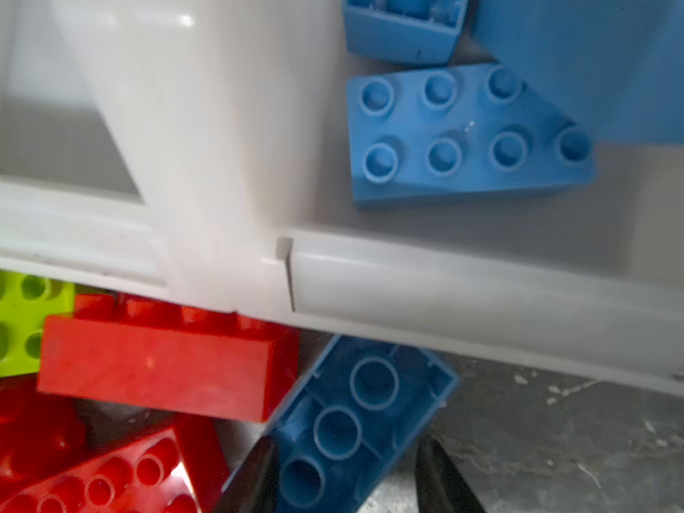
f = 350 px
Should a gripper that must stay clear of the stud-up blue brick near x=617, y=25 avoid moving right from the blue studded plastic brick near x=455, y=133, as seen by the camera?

yes

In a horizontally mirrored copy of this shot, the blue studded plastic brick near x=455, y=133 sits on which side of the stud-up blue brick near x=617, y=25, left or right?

right

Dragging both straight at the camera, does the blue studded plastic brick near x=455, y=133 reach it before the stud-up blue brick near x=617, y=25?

no

